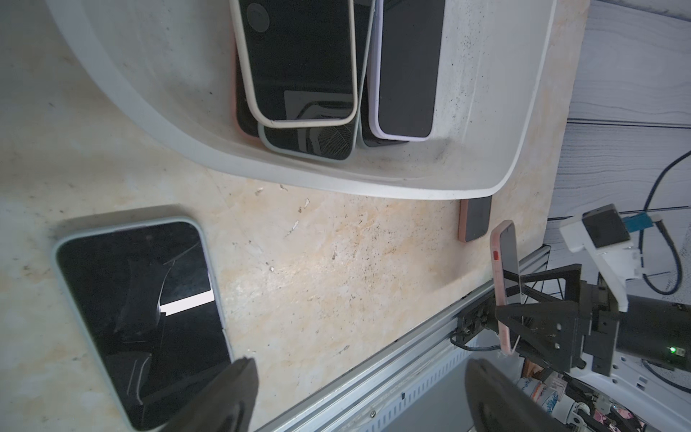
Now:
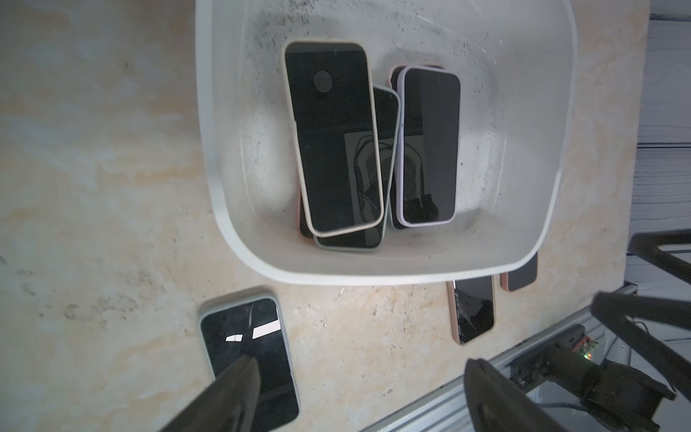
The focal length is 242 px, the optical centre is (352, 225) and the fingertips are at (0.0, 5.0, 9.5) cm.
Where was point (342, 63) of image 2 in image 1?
out of view
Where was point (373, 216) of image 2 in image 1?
[343, 114]
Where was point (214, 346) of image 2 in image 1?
[87, 292]
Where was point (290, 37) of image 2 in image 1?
out of view
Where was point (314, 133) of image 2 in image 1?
out of view
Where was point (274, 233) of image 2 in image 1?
[194, 120]
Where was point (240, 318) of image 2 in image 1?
[136, 251]
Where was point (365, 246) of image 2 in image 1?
[330, 157]
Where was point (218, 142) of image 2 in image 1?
out of view
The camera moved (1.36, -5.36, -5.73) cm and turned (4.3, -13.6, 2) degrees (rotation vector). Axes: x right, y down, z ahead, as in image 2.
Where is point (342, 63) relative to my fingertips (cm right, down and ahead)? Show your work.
Same point in image 1: out of view, so can't triangulate
Depth by eye ≈ 20.1 cm
Right of the camera ≈ -0.8 cm
Down from the camera ≈ -12.7 cm
Offset = (right, down, depth) − fingertips = (-0.8, -12.7, 20.1) − (0.0, 5.0, 9.5) = (-0.8, -17.7, 10.6) cm
Between the fingers? no
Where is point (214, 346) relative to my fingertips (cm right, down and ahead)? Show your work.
Same point in image 1: (87, 292)
Lens distortion: small, but non-square pixels can throw off triangulation
Depth by eye ≈ 23.3 cm
Right of the camera ≈ -13.4 cm
Down from the camera ≈ 10.9 cm
Offset = (right, down, depth) − fingertips = (-13.4, 10.9, 23.3) − (0.0, 5.0, 9.5) = (-13.4, 5.9, 13.8) cm
Between the fingers? no
